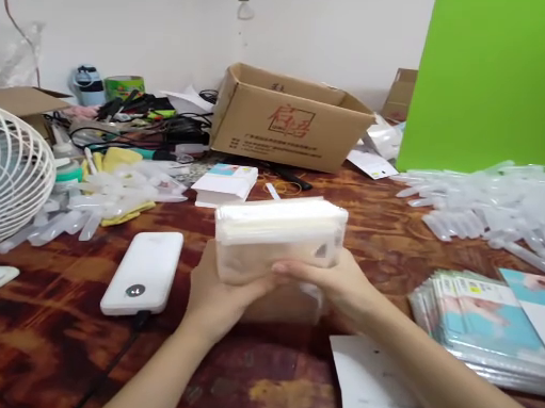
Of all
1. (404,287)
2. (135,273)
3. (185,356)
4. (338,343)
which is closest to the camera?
(185,356)

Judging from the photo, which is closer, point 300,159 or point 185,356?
point 185,356

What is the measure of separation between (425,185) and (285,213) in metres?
0.509

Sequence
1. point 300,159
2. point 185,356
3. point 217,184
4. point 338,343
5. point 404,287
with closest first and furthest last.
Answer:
point 185,356 < point 338,343 < point 404,287 < point 217,184 < point 300,159

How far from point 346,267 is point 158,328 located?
0.223m

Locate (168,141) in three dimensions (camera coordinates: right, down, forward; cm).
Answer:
(-26.8, -21.2, 82.4)

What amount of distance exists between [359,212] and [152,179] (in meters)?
0.398

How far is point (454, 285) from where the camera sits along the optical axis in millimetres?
431

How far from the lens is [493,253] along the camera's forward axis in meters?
0.558

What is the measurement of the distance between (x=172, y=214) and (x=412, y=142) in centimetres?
54.8

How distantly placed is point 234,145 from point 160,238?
307 mm

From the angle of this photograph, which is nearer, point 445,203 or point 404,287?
point 404,287

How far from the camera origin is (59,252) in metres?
0.504

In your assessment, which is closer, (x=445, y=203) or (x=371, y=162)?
(x=445, y=203)

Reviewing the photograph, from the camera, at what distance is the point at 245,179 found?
0.673 metres

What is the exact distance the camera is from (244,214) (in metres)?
0.320

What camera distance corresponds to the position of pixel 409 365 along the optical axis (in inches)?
12.75

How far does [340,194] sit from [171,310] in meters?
0.421

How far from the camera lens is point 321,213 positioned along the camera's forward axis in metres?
0.337

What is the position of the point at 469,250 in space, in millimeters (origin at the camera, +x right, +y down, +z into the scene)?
(305, 90, 561)

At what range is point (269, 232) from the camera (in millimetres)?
322

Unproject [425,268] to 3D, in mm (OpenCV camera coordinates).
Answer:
(215, 116, 513)

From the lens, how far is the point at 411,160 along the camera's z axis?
77.8 centimetres
